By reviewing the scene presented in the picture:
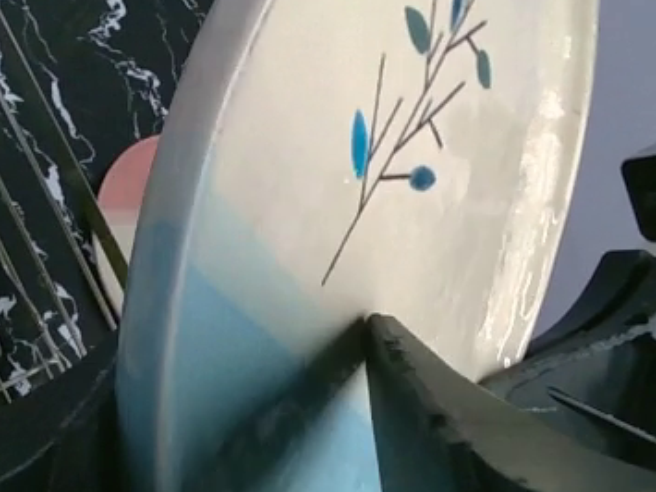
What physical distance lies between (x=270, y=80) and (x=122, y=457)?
5.6 centimetres

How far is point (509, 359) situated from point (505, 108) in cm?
9.8

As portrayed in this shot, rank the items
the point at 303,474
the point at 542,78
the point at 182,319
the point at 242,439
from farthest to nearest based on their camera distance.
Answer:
the point at 542,78, the point at 303,474, the point at 242,439, the point at 182,319

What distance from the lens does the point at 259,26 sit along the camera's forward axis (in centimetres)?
8.9

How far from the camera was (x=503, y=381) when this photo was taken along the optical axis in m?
0.251

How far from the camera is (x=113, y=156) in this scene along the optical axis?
0.551 meters

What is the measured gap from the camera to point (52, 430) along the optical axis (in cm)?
8.3

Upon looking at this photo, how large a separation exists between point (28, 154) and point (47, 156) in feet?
0.047

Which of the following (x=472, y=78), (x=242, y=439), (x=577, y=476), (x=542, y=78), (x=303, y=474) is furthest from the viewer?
(x=542, y=78)

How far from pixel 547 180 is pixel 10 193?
371mm

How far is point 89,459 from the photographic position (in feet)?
0.272

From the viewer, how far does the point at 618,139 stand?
683 mm

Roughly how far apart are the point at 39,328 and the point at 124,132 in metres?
0.182

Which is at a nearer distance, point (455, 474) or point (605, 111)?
point (455, 474)

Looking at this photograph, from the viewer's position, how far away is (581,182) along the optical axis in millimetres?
713

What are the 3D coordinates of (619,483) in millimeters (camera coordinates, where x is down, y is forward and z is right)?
(22, 68, 27)

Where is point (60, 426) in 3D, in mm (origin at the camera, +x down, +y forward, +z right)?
(22, 84, -32)

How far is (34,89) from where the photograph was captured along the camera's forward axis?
1.701ft

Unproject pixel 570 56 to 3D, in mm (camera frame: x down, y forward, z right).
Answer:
(-57, 219, 72)

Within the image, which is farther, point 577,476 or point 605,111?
point 605,111

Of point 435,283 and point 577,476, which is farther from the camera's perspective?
point 435,283

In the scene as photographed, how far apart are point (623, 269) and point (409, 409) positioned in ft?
0.754

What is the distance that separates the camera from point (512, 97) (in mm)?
203
